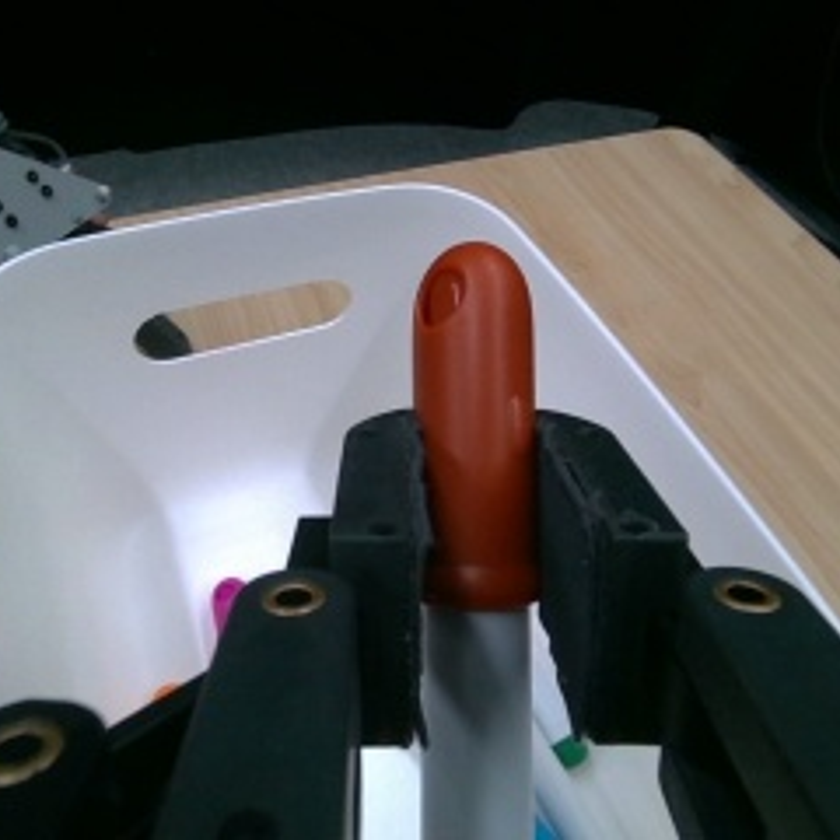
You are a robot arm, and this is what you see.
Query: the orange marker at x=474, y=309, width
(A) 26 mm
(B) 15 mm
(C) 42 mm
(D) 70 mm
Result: (B) 15 mm
